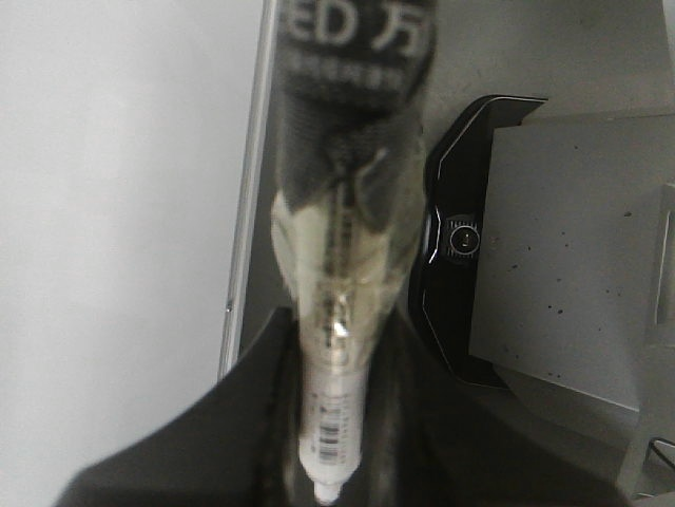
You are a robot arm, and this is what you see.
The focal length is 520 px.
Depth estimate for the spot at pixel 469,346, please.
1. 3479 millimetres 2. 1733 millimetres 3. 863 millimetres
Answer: 3.
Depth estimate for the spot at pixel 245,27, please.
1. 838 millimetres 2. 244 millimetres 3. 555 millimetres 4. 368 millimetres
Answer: 4.
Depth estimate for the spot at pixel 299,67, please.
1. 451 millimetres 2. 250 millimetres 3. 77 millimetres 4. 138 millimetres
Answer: 3.
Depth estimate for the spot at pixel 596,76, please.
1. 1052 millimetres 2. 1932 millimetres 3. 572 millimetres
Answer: 1.
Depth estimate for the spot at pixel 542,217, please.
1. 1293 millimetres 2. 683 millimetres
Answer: 2.
